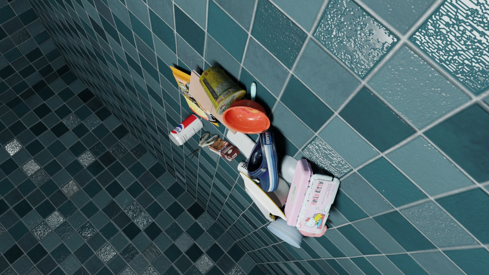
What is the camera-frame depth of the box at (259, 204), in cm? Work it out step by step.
Opposite edges: (244, 190), (276, 218)
Physical size parallel to the image plane ≈ 17.9 cm
Size in pixels = √((276 - 244)² + (218 - 190)²) = 43 px
Focal length ≈ 350 px
Depth = focal length × physical size / size in pixels = 350 × 17.9 / 43 = 145.7 cm
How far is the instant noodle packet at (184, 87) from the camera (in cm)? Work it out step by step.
Opposite edges: (169, 66), (218, 126)
Physical size parallel to the image plane ≈ 27.3 cm
Size in pixels = √((218 - 169)² + (126 - 66)²) = 77 px
Depth = focal length × physical size / size in pixels = 350 × 27.3 / 77 = 124.1 cm
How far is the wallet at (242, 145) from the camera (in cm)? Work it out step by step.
Opposite edges: (228, 130), (250, 153)
Physical size parallel to the image plane ≈ 10.8 cm
Size in pixels = √((250 - 228)² + (153 - 130)²) = 32 px
Depth = focal length × physical size / size in pixels = 350 × 10.8 / 32 = 118.1 cm
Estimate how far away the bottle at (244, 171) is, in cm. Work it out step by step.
Opposite edges: (242, 161), (256, 182)
Physical size parallel to the image plane ≈ 9.6 cm
Size in pixels = √((256 - 242)² + (182 - 161)²) = 25 px
Depth = focal length × physical size / size in pixels = 350 × 9.6 / 25 = 134.4 cm
